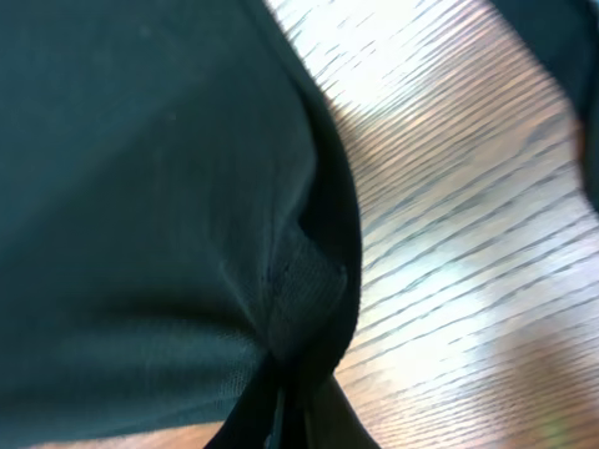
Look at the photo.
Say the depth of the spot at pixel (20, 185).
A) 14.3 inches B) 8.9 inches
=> B) 8.9 inches
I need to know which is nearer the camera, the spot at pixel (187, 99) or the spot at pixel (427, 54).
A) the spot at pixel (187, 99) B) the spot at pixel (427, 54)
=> B) the spot at pixel (427, 54)
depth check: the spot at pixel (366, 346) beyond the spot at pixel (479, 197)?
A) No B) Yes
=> B) Yes
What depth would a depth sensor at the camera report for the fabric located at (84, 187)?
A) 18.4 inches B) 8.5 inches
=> B) 8.5 inches
